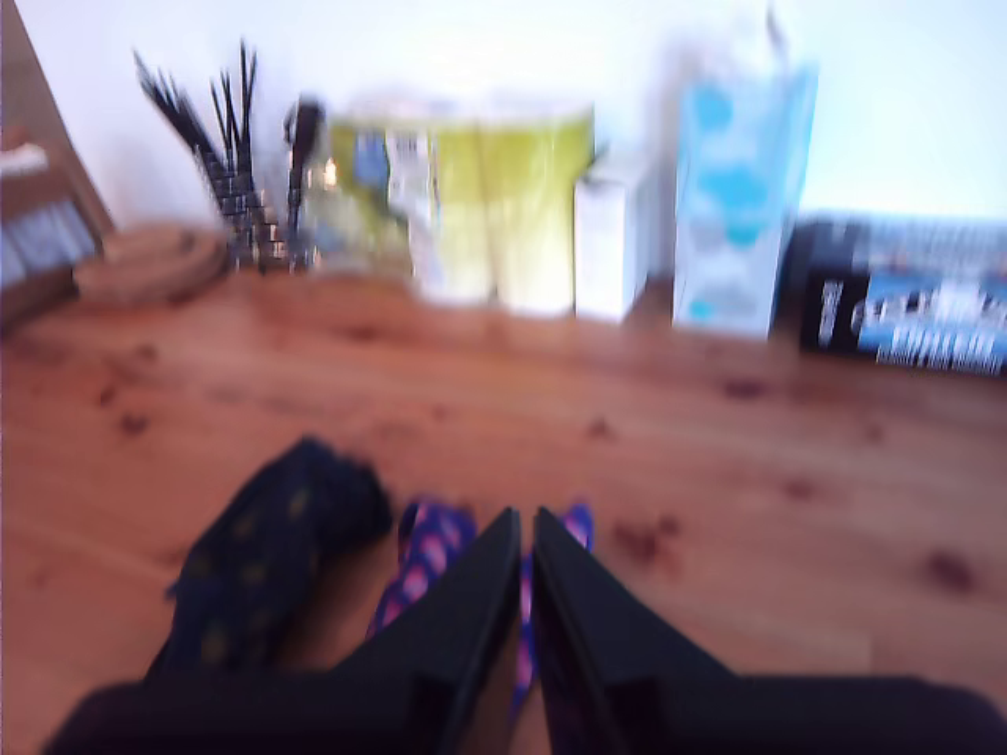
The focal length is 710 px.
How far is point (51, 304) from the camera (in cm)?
94.1
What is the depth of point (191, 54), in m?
0.945
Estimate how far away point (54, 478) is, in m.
0.619
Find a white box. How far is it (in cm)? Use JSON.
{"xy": [617, 189], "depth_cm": 69.3}
